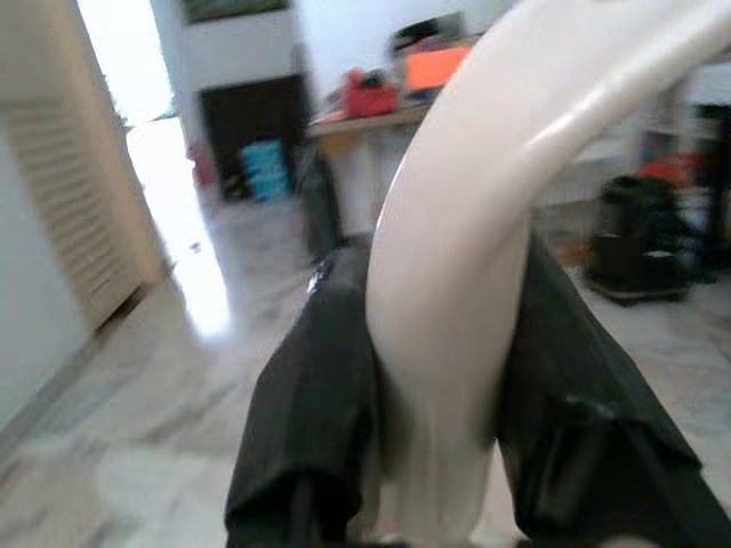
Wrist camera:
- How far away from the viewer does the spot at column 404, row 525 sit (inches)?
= 3.2
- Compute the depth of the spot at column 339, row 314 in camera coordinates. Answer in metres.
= 0.064
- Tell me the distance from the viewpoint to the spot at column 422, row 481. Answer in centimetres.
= 7.3
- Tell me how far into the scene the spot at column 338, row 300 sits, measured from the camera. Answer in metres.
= 0.067
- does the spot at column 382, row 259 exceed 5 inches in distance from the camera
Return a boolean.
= False
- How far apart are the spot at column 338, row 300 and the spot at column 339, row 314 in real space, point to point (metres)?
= 0.003
